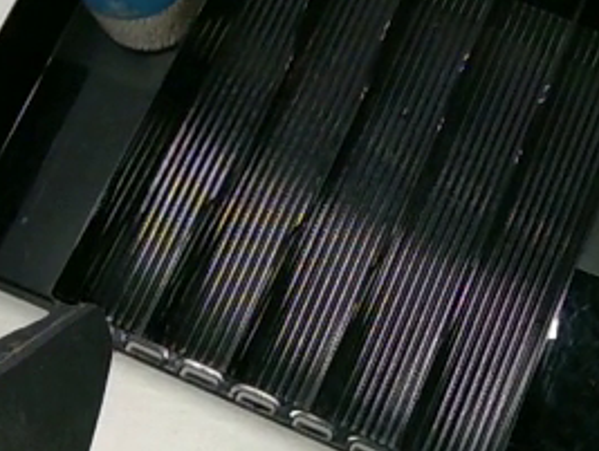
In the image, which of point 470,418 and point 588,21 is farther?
point 588,21

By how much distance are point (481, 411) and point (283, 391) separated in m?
0.092

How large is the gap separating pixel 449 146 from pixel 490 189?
0.030 meters

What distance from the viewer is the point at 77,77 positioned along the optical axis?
47.7cm

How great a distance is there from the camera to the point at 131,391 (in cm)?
43.8

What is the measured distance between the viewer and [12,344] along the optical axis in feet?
0.419

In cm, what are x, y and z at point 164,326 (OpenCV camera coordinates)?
(-6.3, 4.8, 42.6)

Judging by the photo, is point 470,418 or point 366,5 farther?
point 366,5

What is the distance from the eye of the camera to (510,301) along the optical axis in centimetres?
41.0

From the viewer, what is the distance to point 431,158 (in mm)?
432

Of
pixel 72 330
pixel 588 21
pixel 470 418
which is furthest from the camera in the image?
pixel 588 21

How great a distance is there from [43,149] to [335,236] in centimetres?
16.1

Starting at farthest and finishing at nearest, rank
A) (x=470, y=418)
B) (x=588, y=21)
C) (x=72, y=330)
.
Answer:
(x=588, y=21) > (x=470, y=418) > (x=72, y=330)

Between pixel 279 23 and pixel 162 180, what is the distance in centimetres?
10.1

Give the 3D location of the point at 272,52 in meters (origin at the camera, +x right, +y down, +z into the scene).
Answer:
(-0.013, -0.089, 0.455)

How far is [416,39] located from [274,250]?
131 millimetres

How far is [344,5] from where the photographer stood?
0.458 meters

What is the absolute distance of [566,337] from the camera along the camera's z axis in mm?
416

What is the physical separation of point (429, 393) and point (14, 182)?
23.7cm

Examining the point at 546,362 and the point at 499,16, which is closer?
the point at 546,362

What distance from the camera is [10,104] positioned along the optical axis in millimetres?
462

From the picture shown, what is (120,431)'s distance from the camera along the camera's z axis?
43.4 centimetres

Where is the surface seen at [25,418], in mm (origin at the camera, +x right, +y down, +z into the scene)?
(-37, 26, 123)
